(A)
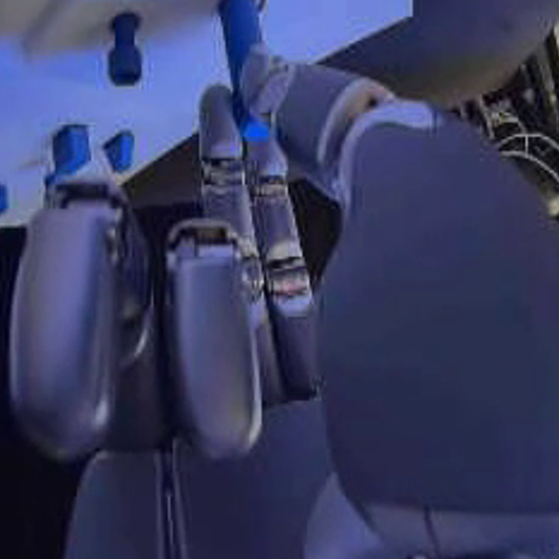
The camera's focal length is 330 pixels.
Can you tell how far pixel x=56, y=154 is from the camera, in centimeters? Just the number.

15.4

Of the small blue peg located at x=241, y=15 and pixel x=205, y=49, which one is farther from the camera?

pixel x=205, y=49

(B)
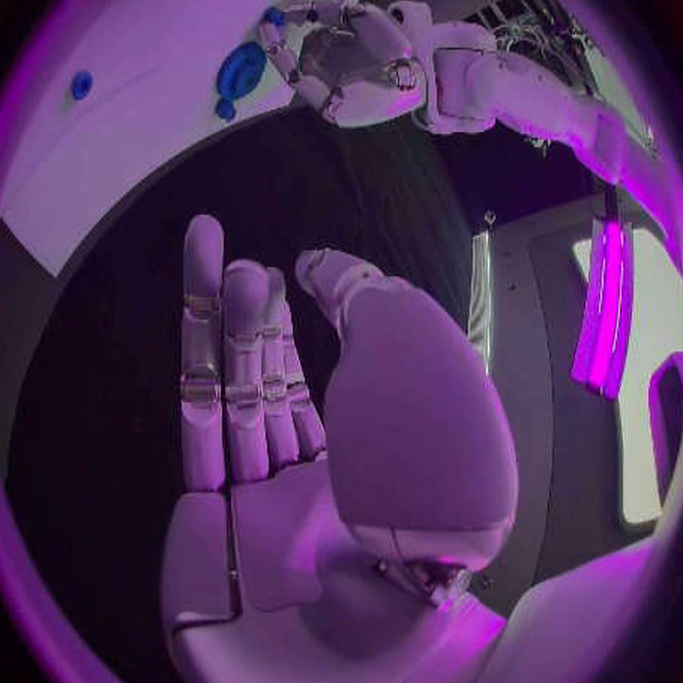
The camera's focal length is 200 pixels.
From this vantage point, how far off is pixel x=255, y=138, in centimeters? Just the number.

22.6

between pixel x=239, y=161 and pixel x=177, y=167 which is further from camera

pixel x=239, y=161

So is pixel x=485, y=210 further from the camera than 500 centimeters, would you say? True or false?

false

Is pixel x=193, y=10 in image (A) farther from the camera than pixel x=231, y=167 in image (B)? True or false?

false

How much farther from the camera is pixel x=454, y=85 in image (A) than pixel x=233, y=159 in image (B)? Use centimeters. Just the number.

14.9

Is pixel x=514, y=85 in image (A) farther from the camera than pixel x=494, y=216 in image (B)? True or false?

false

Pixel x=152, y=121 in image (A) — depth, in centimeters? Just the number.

19.2

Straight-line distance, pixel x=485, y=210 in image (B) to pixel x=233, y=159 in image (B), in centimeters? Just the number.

319.4

